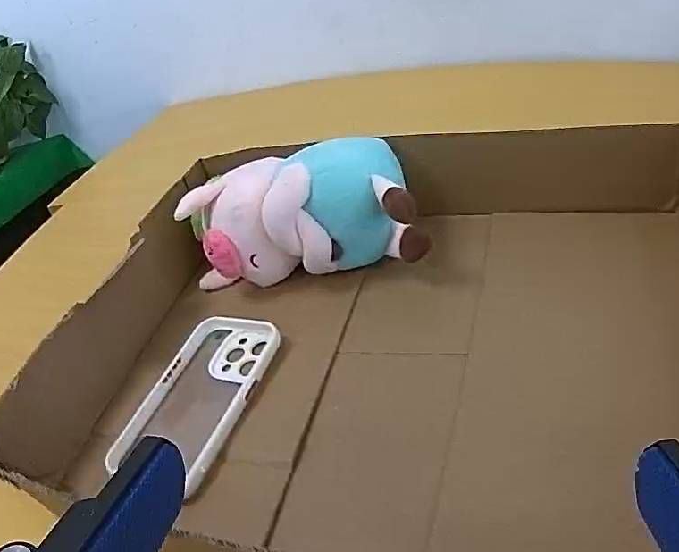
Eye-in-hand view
Not the pixel distance, the real one: how far is pixel (623, 286) from pixel (482, 300)?
A. 104 millimeters B. 173 millimeters C. 287 millimeters
=> A
What's the depth to pixel (266, 151)?
A. 1152 millimeters B. 311 millimeters C. 744 millimeters D. 481 millimeters
=> D
Estimate the distance between the camera and pixel (579, 87).
A. 389 millimeters B. 684 millimeters
=> B
How much distance separates the camera from pixel (623, 286)?
A. 355 millimeters B. 1223 millimeters C. 191 millimeters D. 659 millimeters
=> A
Calculate the distance from pixel (35, 124) to pixel (289, 87).
A. 639 millimeters B. 330 millimeters
=> A
What's the camera-distance offset of pixel (289, 87) beyond pixel (161, 447)?
A. 854 millimeters B. 511 millimeters C. 1428 millimeters
=> A
Depth check: which is nearer the camera, pixel (482, 300) or pixel (35, 124)?
A. pixel (35, 124) B. pixel (482, 300)
=> B
